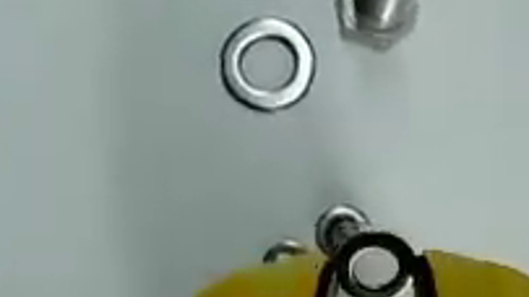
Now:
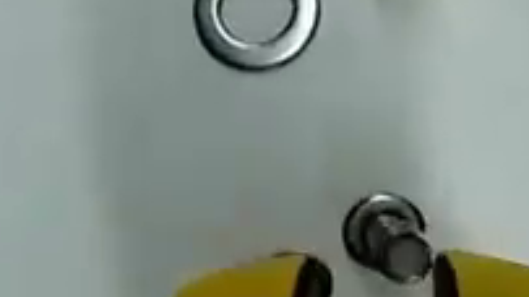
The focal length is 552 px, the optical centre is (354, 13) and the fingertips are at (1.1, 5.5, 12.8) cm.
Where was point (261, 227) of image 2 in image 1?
[259, 232]
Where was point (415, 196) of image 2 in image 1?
[374, 210]
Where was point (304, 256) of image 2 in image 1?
[322, 260]
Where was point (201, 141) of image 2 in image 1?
[221, 164]
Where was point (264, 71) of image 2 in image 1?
[272, 112]
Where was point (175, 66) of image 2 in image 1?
[196, 106]
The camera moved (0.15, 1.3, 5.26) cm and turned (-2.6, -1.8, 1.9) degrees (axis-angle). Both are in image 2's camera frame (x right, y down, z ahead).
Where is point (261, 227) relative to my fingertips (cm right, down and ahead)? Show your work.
Match in image 1: (259, 232)
Lens distortion: too large to triangulate
Estimated depth ≈ 13.7 cm
Right of the camera ≈ -2.5 cm
Down from the camera ≈ 5.7 cm
From the fingertips = (right, down, depth) − fingertips = (-2.5, 5.7, 13.7) − (1.1, 5.5, 12.8) = (-3.6, 0.2, 0.9) cm
Between the fingers? maybe
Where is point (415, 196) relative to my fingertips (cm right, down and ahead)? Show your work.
Match in image 1: (374, 210)
Lens distortion: too large to triangulate
Estimated depth ≈ 14.1 cm
Right of the camera ≈ 1.6 cm
Down from the camera ≈ 4.9 cm
From the fingertips = (right, down, depth) − fingertips = (1.6, 4.9, 14.1) − (1.1, 5.5, 12.8) = (0.5, -0.6, 1.3) cm
Between the fingers? maybe
